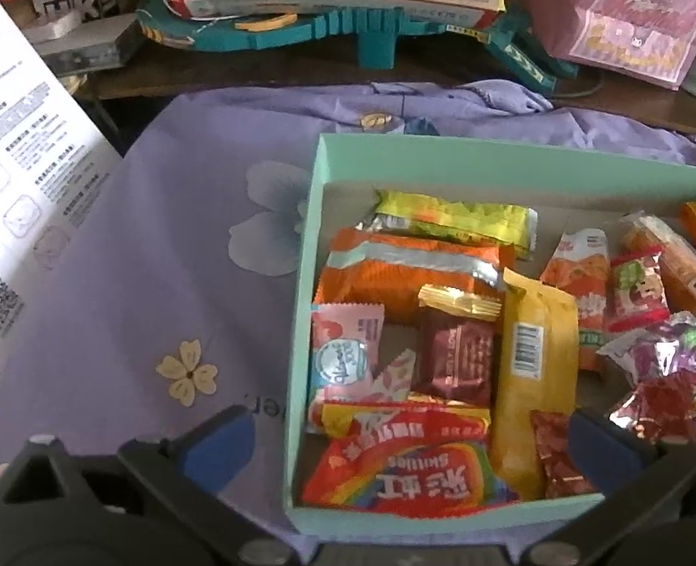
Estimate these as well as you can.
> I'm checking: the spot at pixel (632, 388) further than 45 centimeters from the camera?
No.
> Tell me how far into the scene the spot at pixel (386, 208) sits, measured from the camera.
About 31.9 centimeters.
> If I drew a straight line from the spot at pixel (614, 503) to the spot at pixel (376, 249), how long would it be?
About 23.8 centimeters.
